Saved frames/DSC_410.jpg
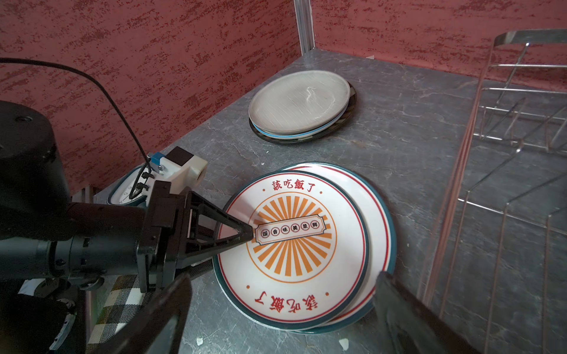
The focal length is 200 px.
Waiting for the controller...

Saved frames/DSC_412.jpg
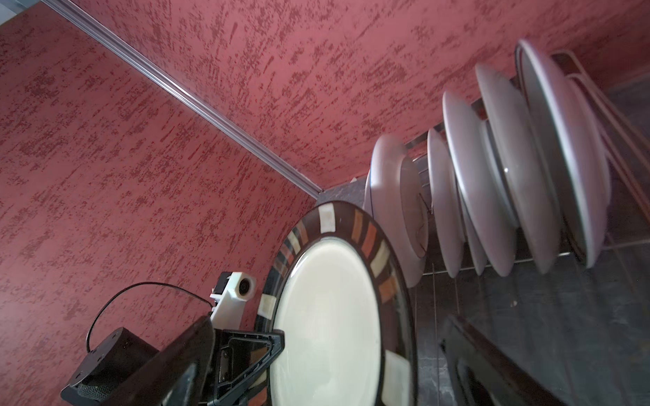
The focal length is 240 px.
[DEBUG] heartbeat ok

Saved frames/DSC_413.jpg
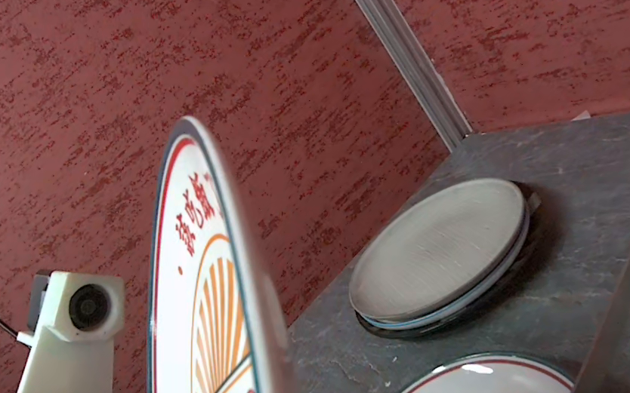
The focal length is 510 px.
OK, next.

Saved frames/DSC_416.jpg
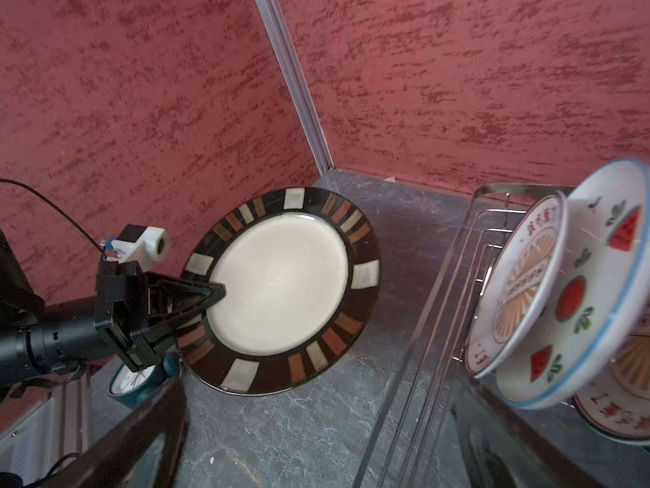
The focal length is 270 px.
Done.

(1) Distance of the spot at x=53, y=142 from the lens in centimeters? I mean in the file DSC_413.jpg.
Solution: 64.5 centimetres or so.
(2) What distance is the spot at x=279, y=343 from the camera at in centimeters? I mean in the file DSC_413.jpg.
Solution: 7.0 centimetres.
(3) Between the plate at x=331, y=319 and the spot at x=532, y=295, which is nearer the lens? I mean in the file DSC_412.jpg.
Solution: The plate at x=331, y=319.
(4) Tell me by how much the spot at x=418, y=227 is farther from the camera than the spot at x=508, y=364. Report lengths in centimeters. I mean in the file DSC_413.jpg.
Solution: By about 25.2 centimetres.
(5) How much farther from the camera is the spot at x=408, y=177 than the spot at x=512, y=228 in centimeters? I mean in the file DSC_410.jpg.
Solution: That's about 6.8 centimetres.
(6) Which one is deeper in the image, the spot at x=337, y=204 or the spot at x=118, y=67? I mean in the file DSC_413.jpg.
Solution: I think the spot at x=337, y=204.
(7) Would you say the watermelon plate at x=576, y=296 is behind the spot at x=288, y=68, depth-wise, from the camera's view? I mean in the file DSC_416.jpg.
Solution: no
